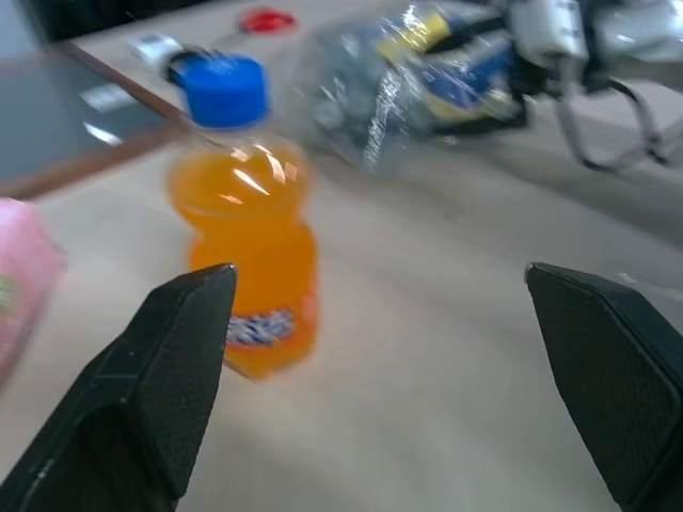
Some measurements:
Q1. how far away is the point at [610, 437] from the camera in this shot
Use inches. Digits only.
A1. 2.7

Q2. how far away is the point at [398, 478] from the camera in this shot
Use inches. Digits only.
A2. 7.4

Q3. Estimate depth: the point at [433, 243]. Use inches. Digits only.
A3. 11.9

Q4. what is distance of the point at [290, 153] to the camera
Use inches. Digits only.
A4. 6.4

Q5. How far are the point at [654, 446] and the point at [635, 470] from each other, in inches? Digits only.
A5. 0.3

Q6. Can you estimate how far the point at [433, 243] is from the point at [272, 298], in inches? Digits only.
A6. 6.2

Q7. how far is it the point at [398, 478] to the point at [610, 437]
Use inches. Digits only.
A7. 5.5

